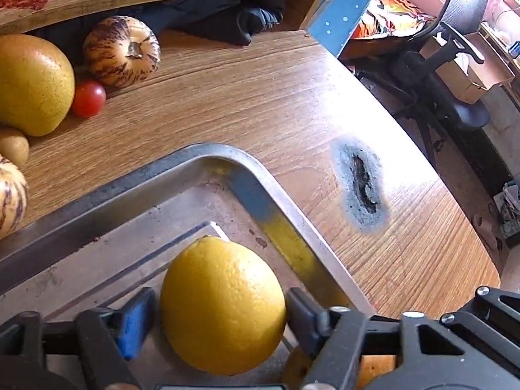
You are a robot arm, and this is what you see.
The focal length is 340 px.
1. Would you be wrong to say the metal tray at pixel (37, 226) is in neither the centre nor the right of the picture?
No.
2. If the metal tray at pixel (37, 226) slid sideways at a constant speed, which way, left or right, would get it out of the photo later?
Right.
